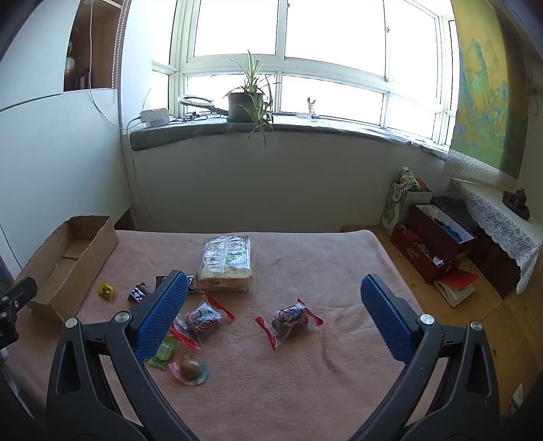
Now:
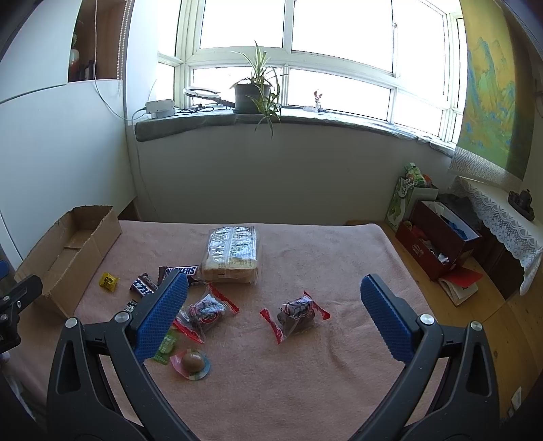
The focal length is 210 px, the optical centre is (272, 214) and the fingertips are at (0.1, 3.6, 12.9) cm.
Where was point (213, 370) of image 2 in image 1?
[211, 376]
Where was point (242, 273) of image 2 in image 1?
[237, 282]
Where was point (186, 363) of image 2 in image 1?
[184, 369]
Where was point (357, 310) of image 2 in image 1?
[351, 315]
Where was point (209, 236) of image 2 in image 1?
[204, 246]
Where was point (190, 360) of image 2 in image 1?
[188, 366]
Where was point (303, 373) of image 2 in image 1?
[299, 377]
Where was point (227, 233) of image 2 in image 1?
[221, 242]
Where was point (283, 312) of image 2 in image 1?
[277, 319]
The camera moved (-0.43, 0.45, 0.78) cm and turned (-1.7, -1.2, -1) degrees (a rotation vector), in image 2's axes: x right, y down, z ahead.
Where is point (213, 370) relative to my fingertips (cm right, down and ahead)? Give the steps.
Same point in image 1: (211, 376)
Lens distortion: too large to triangulate
Estimated depth ≈ 18.1 cm
Right of the camera ≈ -6.6 cm
Down from the camera ≈ 17.7 cm
Offset = (right, down, depth) − fingertips = (-6.6, 17.7, 18.1) − (0.1, 3.6, 12.9) = (-6.7, 14.1, 5.2) cm
Is that point where the fingertips would close? no
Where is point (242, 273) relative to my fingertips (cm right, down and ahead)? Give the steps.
Same point in image 1: (237, 282)
Lens distortion: small
Corrected for the turn = (237, 282) rotated by (1.7, 1.2, 1) degrees = (241, 274)
Parallax in x = 241 − 242 = -1 px, too small to triangulate
Estimated depth ≈ 28.5 cm
Right of the camera ≈ -4.2 cm
Down from the camera ≈ 8.3 cm
Offset = (right, down, depth) − fingertips = (-4.2, 8.3, 28.5) − (0.1, 3.6, 12.9) = (-4.3, 4.7, 15.6) cm
Is that point where the fingertips would close? no
